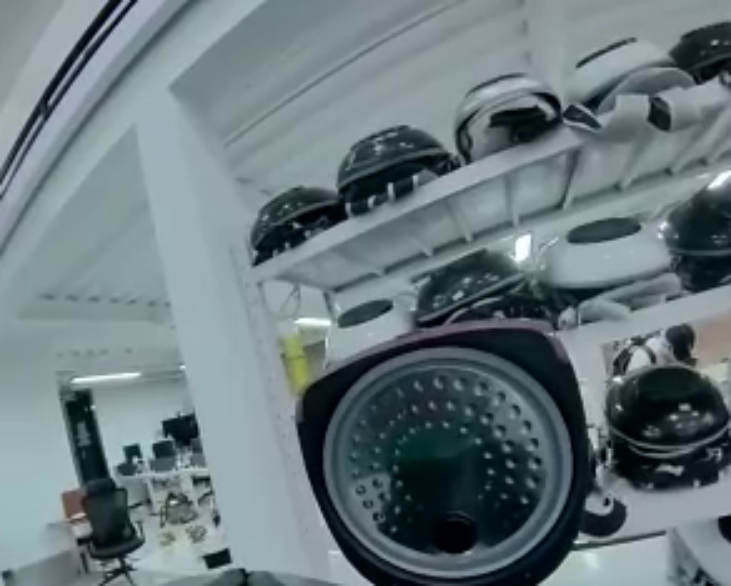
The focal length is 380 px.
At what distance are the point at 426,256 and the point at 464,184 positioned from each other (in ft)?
2.034

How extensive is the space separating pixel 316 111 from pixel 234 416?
5.809 feet

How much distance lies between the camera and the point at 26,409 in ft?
9.725

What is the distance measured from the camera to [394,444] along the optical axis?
362 millimetres

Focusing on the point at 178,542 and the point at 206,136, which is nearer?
the point at 206,136

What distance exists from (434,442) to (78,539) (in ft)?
14.844

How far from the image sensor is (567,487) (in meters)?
0.317

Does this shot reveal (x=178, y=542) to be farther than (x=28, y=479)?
No

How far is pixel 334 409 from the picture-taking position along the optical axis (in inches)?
14.33

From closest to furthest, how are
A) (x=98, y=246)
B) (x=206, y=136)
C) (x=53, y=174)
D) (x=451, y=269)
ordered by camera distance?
(x=451, y=269) < (x=206, y=136) < (x=53, y=174) < (x=98, y=246)

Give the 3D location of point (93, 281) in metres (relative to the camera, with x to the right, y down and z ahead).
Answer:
(-2.344, -0.216, 2.824)

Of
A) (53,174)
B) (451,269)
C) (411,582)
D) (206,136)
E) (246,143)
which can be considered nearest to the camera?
(411,582)

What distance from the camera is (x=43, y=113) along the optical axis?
2093 millimetres

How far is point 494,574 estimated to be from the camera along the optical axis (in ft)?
1.052

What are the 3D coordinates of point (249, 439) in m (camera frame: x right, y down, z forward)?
(-0.321, 0.414, 0.988)

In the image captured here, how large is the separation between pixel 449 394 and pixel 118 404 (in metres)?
6.728

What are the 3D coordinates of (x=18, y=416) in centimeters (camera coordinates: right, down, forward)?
(-374.5, 119.0, 284.7)

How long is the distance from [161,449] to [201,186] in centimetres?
563.8

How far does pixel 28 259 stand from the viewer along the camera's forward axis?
1.734 meters

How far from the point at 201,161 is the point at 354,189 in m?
0.618

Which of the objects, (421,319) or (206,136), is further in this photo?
(206,136)

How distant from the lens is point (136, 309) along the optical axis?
11.895 feet

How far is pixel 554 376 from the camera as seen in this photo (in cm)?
32.2
